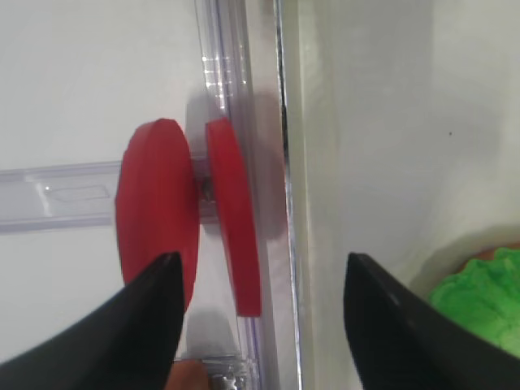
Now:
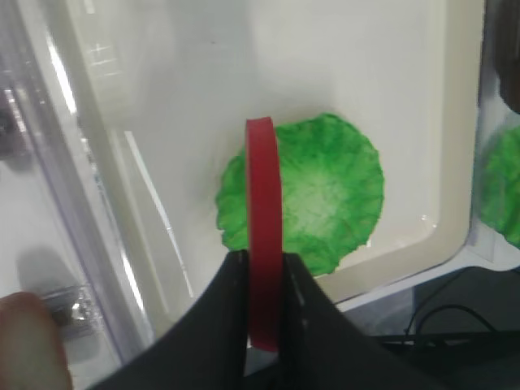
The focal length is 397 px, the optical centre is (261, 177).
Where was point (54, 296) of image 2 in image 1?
[215, 362]
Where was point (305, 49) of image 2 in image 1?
out of view
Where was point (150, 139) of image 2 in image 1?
[350, 228]
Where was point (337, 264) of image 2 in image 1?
out of view
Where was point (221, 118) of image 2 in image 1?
[438, 219]
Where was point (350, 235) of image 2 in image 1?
out of view
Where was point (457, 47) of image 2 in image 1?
out of view
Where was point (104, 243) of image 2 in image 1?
[274, 323]
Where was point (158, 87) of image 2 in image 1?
[374, 175]
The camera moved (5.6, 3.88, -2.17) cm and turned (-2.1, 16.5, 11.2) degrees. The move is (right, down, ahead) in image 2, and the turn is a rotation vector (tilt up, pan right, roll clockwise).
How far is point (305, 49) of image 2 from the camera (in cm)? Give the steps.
Match in image 1: out of view, so can't triangulate
Depth: about 24.7 cm
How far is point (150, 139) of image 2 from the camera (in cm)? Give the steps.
Match in image 1: (350, 228)
Lens distortion: small
Corrected for the turn = (350, 228) rotated by (2.1, -16.5, -11.2) degrees = (241, 205)
Parallax in x = 241 - 150 = 91 px
Pixels from centre = 241 - 261 = -20 px
Depth = (focal length * move right - pixels from centre * move ahead) / parallax = (397 * 5.6 - (-20) * (-2.17)) / 91 = (2223.2 - 43.4) / 91 = 2179.8 / 91 = 24.0 cm
